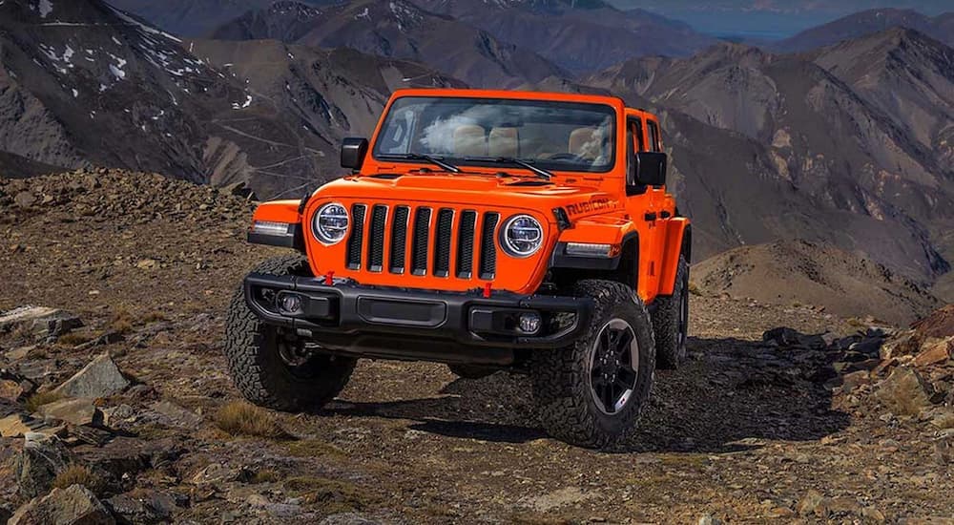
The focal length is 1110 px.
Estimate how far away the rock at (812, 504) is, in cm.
632.0
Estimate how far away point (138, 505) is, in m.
5.855
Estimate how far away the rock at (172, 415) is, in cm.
810.2
